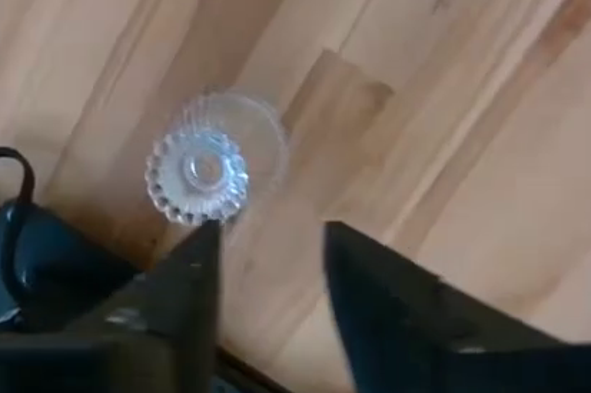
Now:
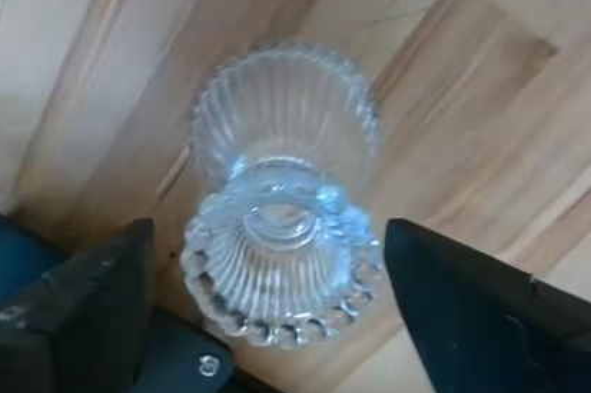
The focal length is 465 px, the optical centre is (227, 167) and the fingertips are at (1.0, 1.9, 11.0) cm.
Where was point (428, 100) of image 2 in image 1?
[319, 125]
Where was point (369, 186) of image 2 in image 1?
[288, 186]
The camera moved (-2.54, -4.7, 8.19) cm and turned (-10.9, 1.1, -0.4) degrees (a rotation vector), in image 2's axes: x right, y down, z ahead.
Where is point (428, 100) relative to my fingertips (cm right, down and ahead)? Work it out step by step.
Match in image 1: (319, 125)
Lens distortion: small
With the camera's turn undone = (319, 125) rotated by (10.9, -1.1, 0.4) degrees = (313, 34)
Disparity in x = 313 − 428 = -115 px
Pixels from centre = 313 − 227 = 86 px
Depth = (focal length × move right − pixels from centre × move ahead) ÷ disparity = (465 × (-2.54) − 86 × 8.19) ÷ (-115) = (-1181.1 − 704.34) ÷ (-115) = -1885.44 ÷ (-115) = 16.4 cm
Right of the camera = (x − centre x) × depth ÷ focal length = (428 − 227) × 16.4 ÷ 465 = 7.1 cm
Down from the camera = (y − centre y) × depth ÷ focal length = (100 − 167) × 16.4 ÷ 465 = -2.4 cm
Offset = (right, down, depth) − fingertips = (7.1, -2.4, 16.4) − (1.0, 1.9, 11.0) = (6.1, -4.3, 5.4) cm
If I closed now, would that point be between the fingertips? no
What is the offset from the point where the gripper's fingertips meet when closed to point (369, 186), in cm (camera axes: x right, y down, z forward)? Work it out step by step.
Match in image 1: (288, 186)
Lens distortion: small
With the camera's turn undone = (288, 186) rotated by (10.9, -1.1, 0.4) degrees = (280, 97)
Disparity in x = 280 − 369 = -89 px
Pixels from centre = 280 − 227 = 53 px
Depth = (focal length × move right − pixels from centre × move ahead) ÷ disparity = (465 × (-2.54) − 53 × 8.19) ÷ (-89) = (-1181.1 − 434.07) ÷ (-89) = -1615.17 ÷ (-89) = 18.1 cm
Right of the camera = (x − centre x) × depth ÷ focal length = (369 − 227) × 18.1 ÷ 465 = 5.5 cm
Down from the camera = (y − centre y) × depth ÷ focal length = (186 − 167) × 18.1 ÷ 465 = 0.7 cm
Offset = (right, down, depth) − fingertips = (5.5, 0.7, 18.1) − (1.0, 1.9, 11.0) = (4.5, -1.2, 7.1) cm
If I closed now, would that point be between the fingertips? no
